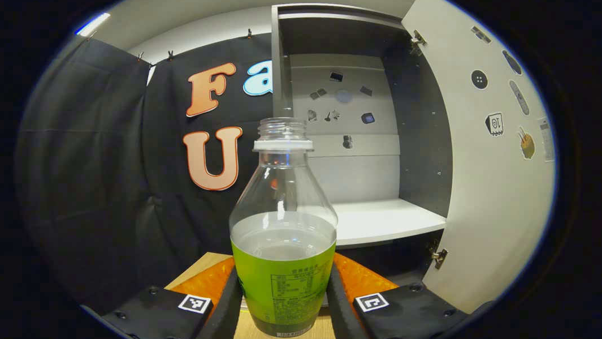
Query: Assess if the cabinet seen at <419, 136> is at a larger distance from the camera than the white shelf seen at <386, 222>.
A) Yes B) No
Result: A)
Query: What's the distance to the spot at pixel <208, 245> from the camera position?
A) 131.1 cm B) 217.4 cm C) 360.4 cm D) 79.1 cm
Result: D)
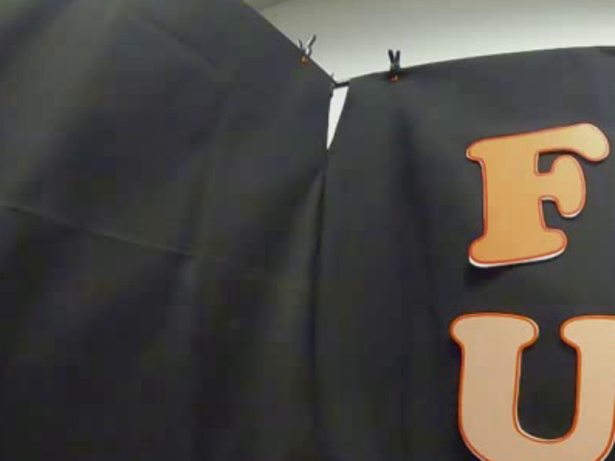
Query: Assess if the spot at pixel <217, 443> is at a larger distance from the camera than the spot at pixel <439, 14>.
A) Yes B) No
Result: B)
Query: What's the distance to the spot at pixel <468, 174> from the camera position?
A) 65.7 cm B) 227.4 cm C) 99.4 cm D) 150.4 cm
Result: C)
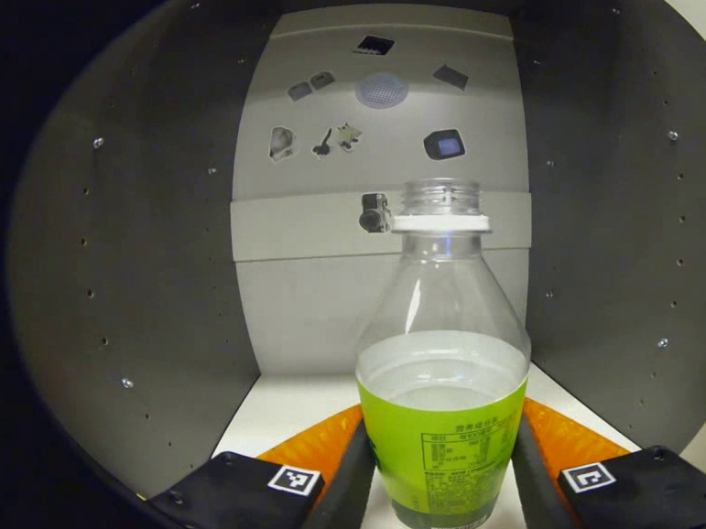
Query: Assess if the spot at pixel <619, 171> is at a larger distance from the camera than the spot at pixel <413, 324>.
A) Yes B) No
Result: A)
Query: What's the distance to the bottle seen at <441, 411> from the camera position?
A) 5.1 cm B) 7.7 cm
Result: B)
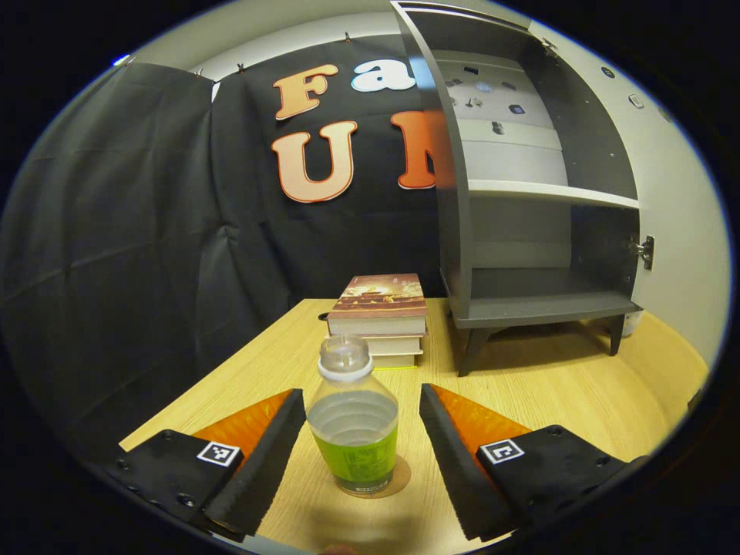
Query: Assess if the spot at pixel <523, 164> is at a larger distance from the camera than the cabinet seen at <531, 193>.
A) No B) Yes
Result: B)
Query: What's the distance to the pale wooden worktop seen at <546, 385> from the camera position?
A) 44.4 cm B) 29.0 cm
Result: B)
